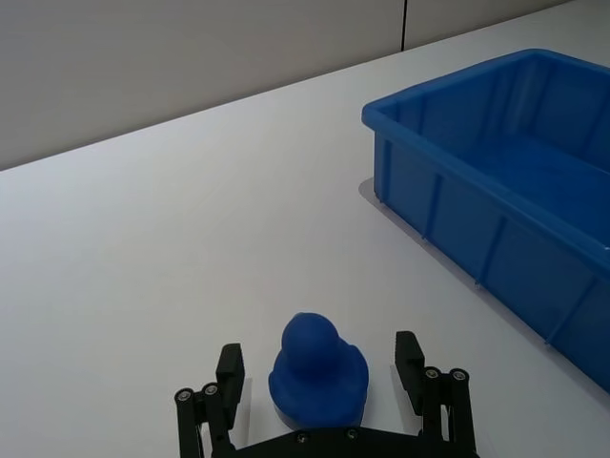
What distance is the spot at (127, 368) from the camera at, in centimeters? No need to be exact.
Roughly 21 centimeters from the viewpoint.

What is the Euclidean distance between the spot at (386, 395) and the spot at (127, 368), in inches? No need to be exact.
About 6 inches apart.

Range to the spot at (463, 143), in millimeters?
Estimated at 323 millimeters.

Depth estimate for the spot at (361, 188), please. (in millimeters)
307 millimeters, roughly.

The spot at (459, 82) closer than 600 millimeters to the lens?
yes

